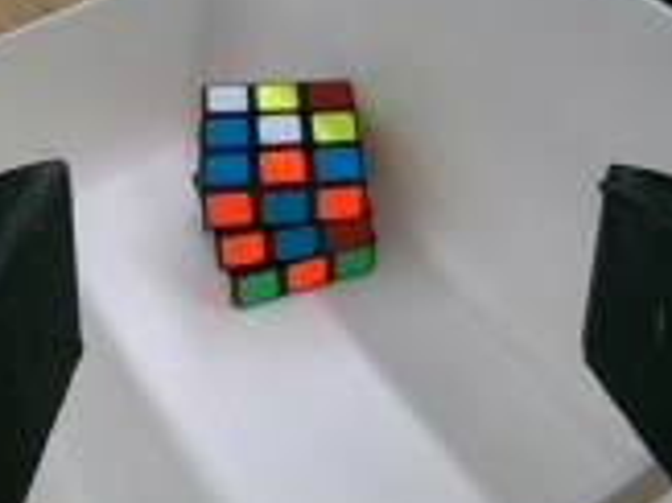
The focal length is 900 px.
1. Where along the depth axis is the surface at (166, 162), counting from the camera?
376 millimetres
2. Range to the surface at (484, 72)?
273 millimetres
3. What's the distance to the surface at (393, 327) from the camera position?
329 millimetres
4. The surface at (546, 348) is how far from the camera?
313 millimetres
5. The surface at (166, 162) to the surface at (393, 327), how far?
122 millimetres
